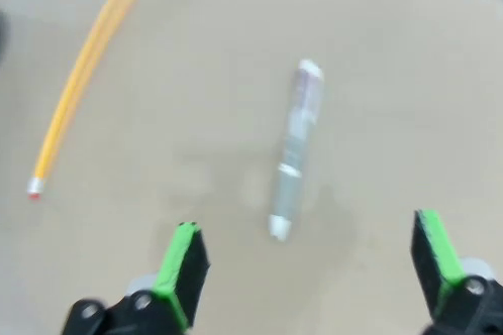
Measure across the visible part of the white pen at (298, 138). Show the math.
Actual span: about 14.2 cm
Endpoints: (279, 239), (313, 63)
Apparent span = sqrt((313 - 279)^2 + (239 - 63)^2) = 179 px
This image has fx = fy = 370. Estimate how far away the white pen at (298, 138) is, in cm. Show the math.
Distance from the camera = focal length * actual span / apparent span = 370 * 14.2 / 179 = 29.4 cm
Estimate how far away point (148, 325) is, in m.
0.080
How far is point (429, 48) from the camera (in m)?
0.330
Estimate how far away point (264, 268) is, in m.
0.272
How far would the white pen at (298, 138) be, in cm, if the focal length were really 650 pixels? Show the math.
Distance from the camera = focal length * actual span / apparent span = 650 * 14.2 / 179 = 51.6 cm
